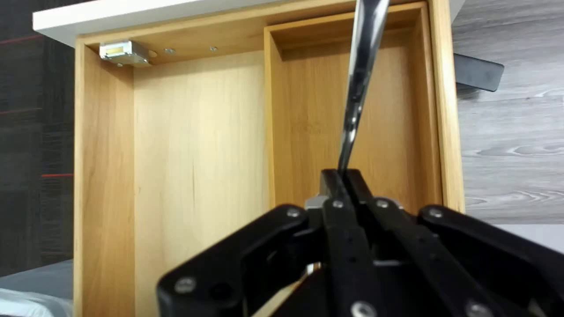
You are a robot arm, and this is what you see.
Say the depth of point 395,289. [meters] roughly 0.086 meters
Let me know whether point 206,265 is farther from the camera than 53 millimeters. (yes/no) yes
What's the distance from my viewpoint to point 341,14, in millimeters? roughly 306 millimeters
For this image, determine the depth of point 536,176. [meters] roughly 0.971 meters
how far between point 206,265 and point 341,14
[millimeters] roughly 282 millimeters
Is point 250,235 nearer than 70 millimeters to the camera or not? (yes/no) no
